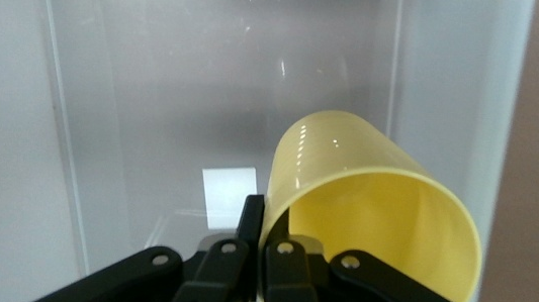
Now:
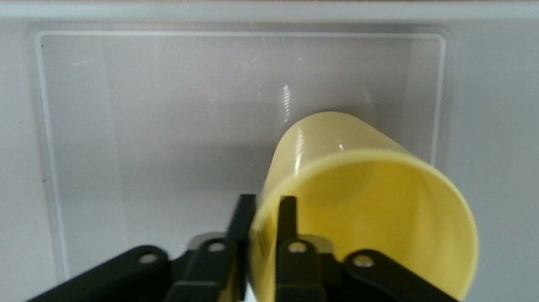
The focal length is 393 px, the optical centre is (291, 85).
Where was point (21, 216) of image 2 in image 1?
[34, 139]
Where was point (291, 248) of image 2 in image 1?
on the gripper
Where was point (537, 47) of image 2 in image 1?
out of view
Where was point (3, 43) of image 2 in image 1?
out of view
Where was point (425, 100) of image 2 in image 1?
[385, 37]
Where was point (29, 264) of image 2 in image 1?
[43, 180]
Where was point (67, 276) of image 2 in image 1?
[75, 192]
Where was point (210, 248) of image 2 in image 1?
on the gripper
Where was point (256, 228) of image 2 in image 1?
moved
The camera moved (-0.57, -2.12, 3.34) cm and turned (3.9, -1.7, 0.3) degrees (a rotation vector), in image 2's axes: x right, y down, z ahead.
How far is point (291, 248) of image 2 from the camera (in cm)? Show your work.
In image 1: it moves with the camera, so can't triangulate
Estimated depth ≈ 11.7 cm
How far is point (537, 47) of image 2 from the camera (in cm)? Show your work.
In image 1: out of view, so can't triangulate
Estimated depth ≈ 20.1 cm
